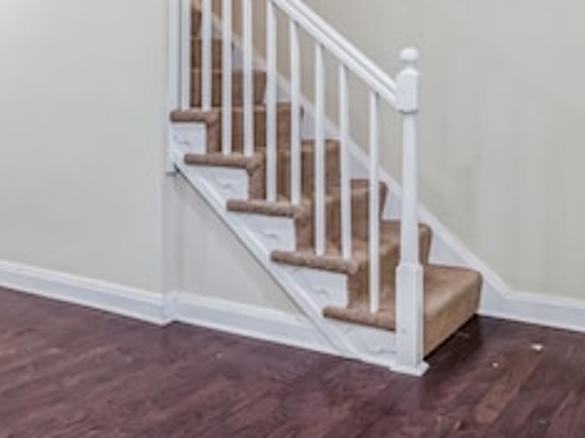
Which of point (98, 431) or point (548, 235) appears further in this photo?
point (548, 235)

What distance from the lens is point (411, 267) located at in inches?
110

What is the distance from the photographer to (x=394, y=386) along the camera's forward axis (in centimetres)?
272

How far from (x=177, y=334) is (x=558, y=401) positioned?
56.8 inches

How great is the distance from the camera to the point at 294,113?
115 inches

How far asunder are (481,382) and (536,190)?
3.27ft

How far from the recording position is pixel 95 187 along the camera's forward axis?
11.4ft

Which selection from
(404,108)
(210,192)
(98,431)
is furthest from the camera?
(210,192)

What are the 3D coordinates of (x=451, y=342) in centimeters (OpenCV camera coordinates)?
(61, 47, 320)

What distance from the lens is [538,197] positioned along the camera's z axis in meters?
3.39

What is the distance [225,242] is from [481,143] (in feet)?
4.09

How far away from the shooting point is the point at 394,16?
357 centimetres

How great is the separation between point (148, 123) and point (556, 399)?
1.88 metres

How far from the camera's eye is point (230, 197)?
3182 mm

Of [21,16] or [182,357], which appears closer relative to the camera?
[182,357]

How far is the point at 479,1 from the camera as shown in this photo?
133 inches

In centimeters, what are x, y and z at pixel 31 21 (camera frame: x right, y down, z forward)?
(-134, -101, 354)

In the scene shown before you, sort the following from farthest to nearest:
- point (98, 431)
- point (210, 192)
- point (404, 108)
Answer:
point (210, 192)
point (404, 108)
point (98, 431)

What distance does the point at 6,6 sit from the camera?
3.62m

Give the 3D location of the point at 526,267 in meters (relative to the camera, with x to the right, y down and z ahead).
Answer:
(1.00, 0.18, 3.48)

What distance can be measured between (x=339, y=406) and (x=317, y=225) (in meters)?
0.72

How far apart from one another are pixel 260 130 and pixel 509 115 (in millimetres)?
1117

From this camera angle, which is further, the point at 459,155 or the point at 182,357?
the point at 459,155
